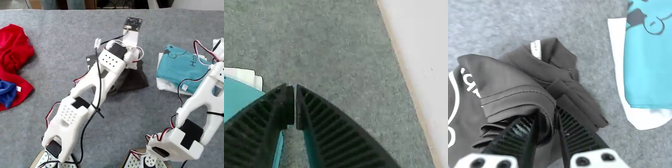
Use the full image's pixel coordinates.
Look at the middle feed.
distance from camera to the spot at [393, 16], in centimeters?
47.6 centimeters
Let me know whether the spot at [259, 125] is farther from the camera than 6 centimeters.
Yep
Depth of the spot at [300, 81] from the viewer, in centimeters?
34.5 centimeters
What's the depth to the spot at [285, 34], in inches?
14.0 inches
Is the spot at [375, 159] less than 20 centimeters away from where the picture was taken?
Yep
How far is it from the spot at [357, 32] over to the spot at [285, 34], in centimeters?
11.1 centimeters
